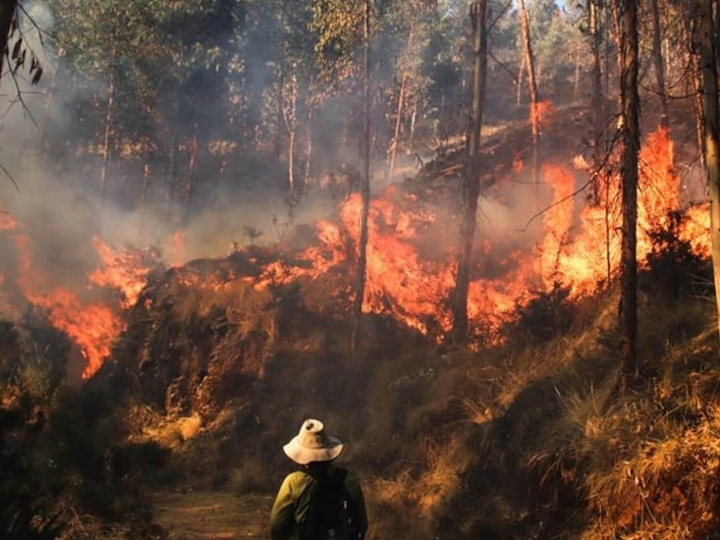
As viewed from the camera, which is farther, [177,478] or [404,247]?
[404,247]

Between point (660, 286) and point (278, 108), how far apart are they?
118 feet

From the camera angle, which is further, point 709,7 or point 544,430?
point 544,430

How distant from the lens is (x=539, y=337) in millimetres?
13571

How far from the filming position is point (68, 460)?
10.4m

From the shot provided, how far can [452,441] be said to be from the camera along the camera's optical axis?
11.6 metres

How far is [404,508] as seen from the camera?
34.3ft

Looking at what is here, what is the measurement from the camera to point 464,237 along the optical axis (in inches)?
627

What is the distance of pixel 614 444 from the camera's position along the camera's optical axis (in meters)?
7.70

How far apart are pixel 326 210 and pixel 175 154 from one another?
10.5 metres

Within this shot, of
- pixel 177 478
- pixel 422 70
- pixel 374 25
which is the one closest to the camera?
pixel 177 478

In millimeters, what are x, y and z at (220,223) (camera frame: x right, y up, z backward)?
(-8412, 2799, -42396)

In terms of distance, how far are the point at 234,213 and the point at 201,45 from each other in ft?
38.4

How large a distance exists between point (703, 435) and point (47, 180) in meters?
41.0

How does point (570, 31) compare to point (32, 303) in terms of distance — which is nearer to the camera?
point (32, 303)

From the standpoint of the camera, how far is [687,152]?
22.4 m

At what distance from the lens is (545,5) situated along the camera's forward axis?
259 ft

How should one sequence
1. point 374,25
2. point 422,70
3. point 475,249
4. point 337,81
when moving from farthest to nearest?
1. point 422,70
2. point 337,81
3. point 374,25
4. point 475,249

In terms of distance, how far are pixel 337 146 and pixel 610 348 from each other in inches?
1546

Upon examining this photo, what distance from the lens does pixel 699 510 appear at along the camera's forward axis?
6.41 meters

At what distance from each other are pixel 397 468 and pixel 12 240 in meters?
29.0

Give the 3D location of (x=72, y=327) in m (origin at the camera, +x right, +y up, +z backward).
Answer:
(-9.95, -2.00, -24.51)

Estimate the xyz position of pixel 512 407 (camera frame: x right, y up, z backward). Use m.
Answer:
(2.38, -2.13, -10.79)
